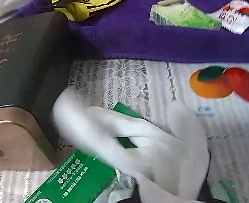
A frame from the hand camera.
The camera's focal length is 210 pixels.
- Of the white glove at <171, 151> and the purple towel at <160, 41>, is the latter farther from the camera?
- yep
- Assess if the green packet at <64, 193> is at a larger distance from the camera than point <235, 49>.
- nope
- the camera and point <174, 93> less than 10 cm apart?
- nope
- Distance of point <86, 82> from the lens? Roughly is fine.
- It's about 20 cm away.
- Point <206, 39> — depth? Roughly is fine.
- It's 20 cm away.
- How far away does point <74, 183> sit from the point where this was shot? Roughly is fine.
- About 13 cm from the camera.
